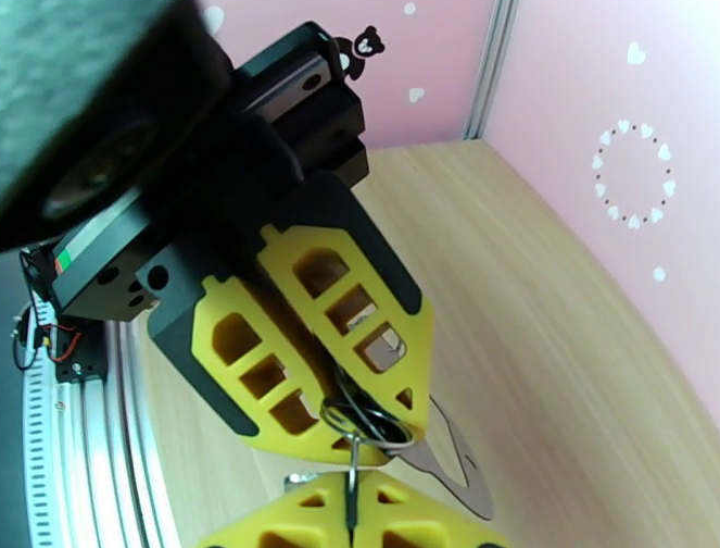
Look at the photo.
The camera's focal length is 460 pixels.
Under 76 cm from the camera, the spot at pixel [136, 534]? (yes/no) yes
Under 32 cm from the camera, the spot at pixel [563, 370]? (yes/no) no
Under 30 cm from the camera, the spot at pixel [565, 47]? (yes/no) no
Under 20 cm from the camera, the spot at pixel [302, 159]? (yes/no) yes
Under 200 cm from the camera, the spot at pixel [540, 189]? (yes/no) yes
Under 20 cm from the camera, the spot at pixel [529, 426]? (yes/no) no
